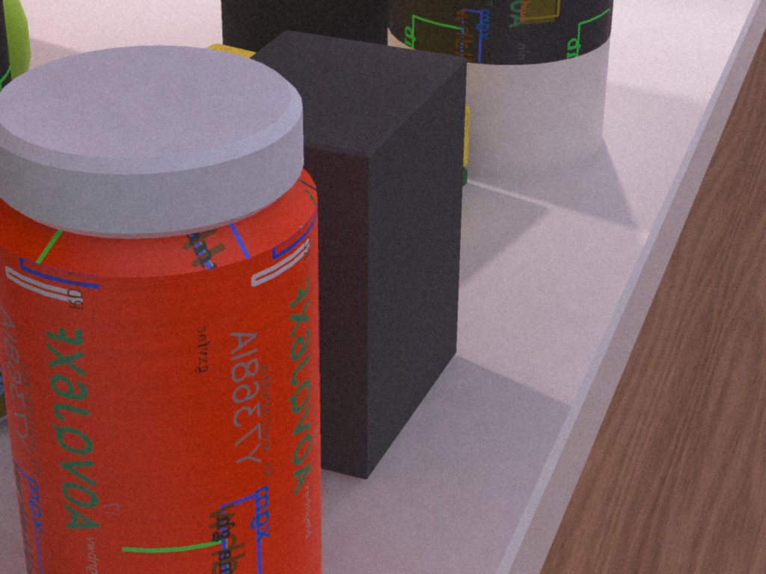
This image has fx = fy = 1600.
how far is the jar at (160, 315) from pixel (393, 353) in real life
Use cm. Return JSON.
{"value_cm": 11.7}
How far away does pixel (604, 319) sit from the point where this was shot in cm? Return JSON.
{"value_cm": 45.3}
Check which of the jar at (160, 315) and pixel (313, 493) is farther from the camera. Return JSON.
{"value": "pixel (313, 493)"}
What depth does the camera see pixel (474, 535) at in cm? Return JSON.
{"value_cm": 36.6}
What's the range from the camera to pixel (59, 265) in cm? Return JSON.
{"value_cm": 27.3}
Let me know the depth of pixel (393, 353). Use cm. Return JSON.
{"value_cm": 38.4}
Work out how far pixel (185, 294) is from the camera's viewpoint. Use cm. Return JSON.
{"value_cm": 27.4}
